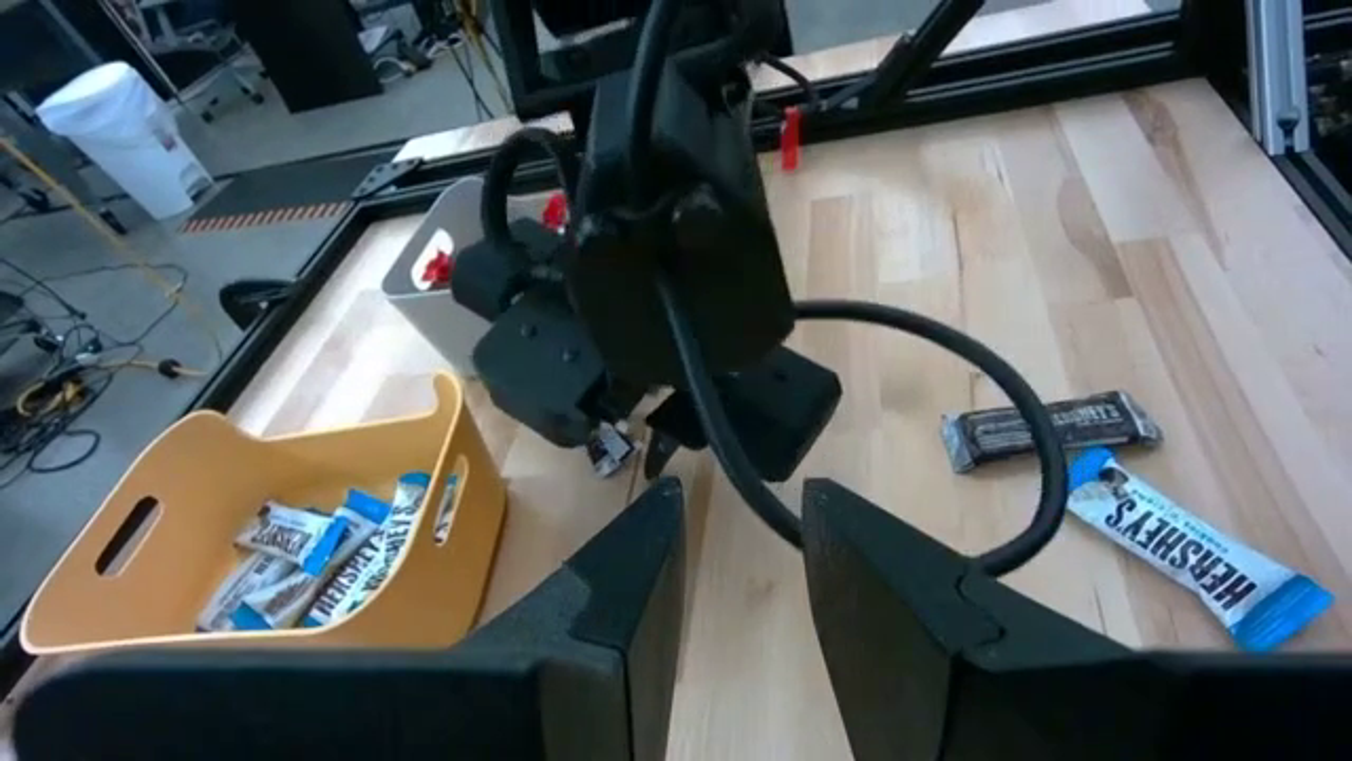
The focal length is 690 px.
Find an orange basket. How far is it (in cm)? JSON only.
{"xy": [153, 557], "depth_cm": 36.8}
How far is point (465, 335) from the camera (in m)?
0.435
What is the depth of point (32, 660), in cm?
40.7
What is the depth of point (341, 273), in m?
0.635
